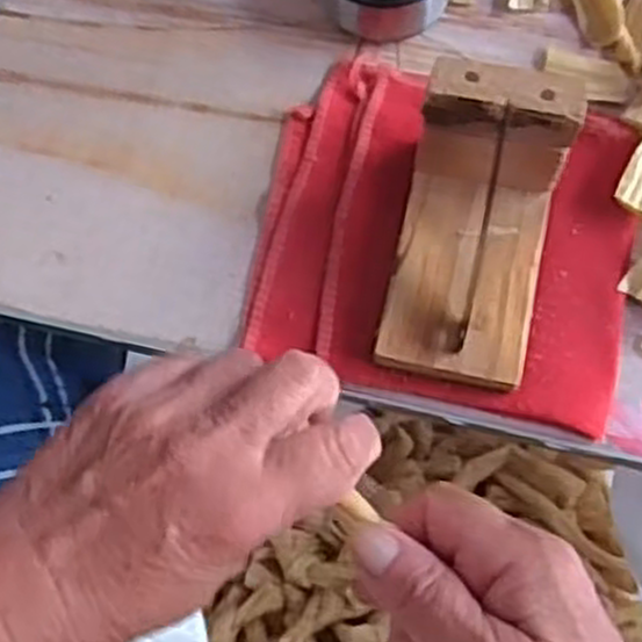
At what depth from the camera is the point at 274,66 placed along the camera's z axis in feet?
1.500

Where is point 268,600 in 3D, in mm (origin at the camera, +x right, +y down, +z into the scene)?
(-33, 175, 596)

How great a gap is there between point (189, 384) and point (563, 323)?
0.174m

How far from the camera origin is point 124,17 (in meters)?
0.474

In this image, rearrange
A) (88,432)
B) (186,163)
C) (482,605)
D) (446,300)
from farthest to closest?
(186,163) → (446,300) → (88,432) → (482,605)

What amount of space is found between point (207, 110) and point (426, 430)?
33.3 cm

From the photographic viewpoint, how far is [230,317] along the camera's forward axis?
41.4cm

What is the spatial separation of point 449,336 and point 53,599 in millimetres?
183

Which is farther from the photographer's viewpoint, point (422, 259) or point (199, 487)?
point (422, 259)

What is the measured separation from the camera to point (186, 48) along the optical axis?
1.526 feet

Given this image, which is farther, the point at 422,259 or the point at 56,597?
the point at 422,259

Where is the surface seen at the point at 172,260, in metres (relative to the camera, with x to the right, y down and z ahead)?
(-0.069, -0.028, 0.427)

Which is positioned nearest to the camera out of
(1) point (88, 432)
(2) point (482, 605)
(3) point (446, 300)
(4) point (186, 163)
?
(2) point (482, 605)

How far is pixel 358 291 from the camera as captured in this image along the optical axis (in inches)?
15.98

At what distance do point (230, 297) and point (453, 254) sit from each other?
4.00 inches

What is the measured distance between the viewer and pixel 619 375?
1.300 ft

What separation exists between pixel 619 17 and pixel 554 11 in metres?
0.033

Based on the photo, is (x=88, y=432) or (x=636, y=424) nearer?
(x=88, y=432)

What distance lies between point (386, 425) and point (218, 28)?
1.056 feet

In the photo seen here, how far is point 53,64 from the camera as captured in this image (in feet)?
1.521

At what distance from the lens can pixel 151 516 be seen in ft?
0.925

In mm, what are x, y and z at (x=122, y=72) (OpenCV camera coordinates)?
(-100, -126, 461)

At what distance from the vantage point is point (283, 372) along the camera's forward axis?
30.2 cm
